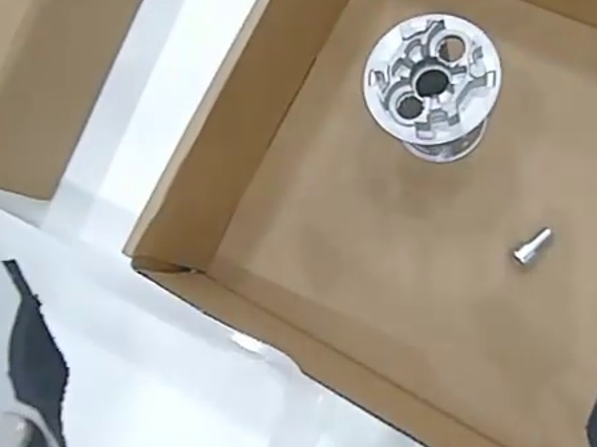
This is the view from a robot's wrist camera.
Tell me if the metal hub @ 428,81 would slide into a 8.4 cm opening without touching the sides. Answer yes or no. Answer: yes
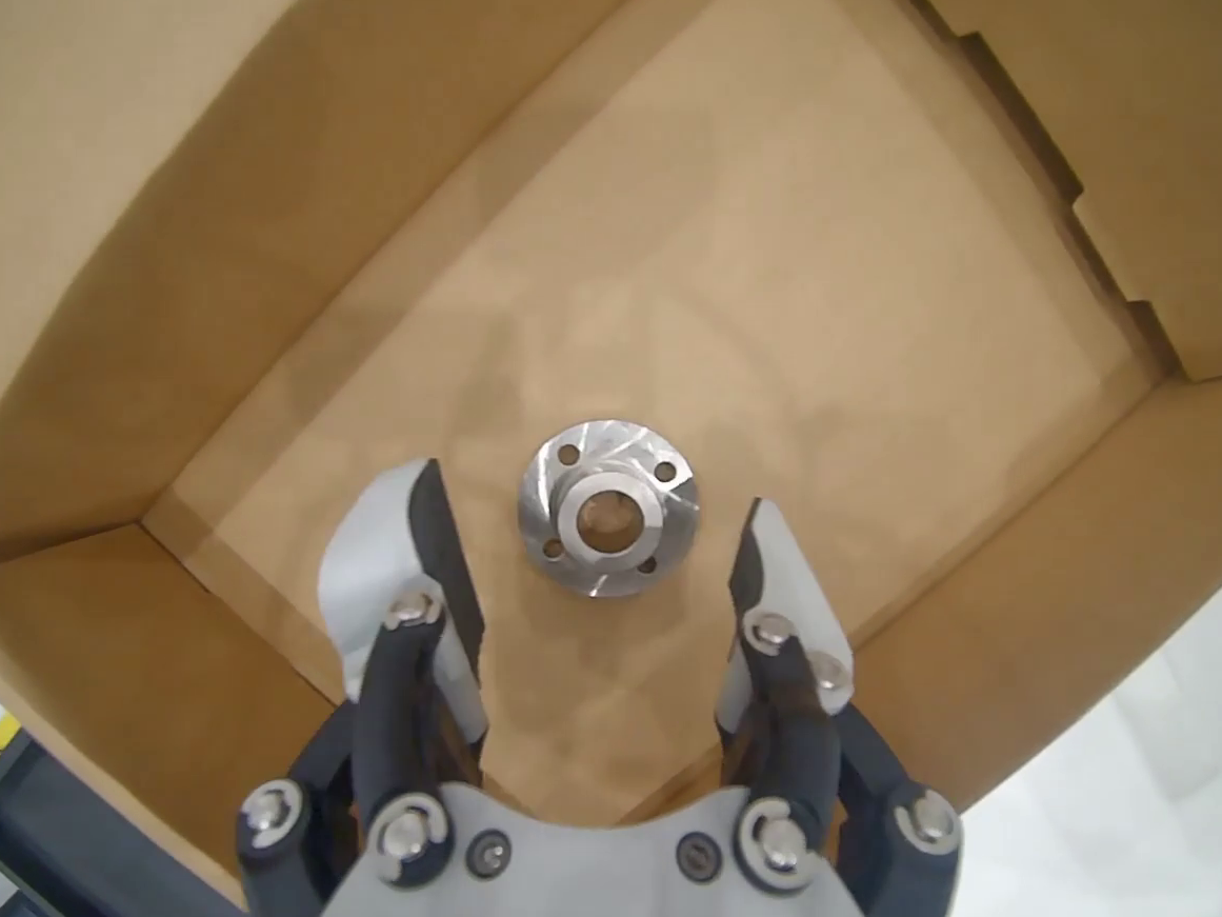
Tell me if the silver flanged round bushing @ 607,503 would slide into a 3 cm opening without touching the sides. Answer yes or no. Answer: no
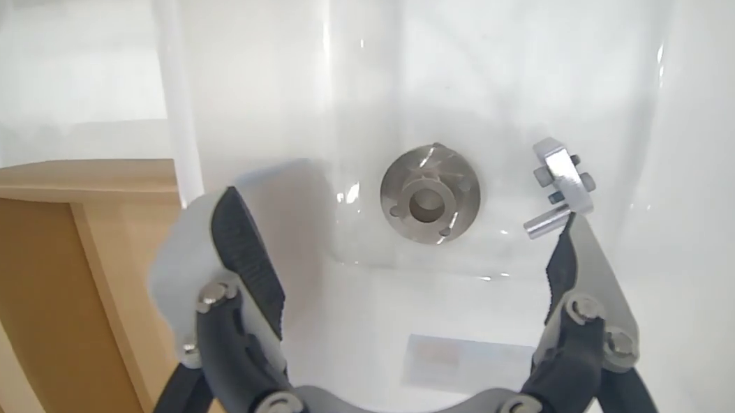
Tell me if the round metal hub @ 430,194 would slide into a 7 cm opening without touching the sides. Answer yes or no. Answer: yes
